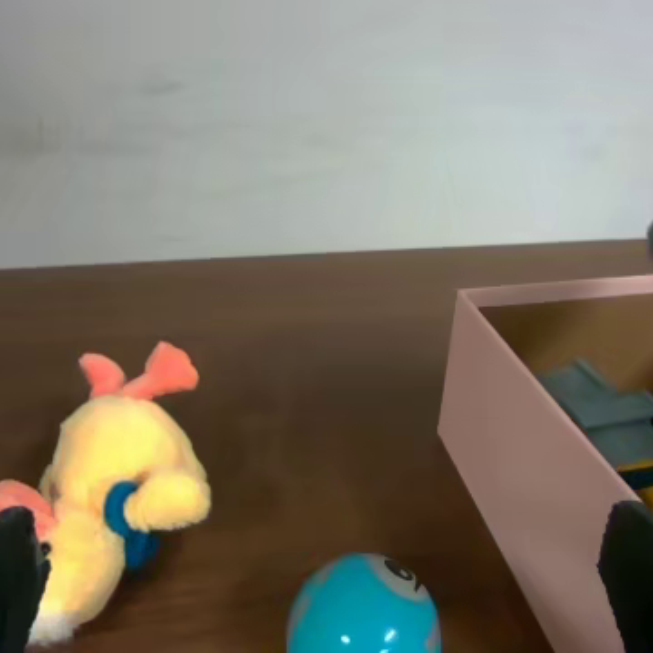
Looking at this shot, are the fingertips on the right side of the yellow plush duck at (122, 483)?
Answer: yep
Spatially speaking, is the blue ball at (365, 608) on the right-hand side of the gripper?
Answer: yep
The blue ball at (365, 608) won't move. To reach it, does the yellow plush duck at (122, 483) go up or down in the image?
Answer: down
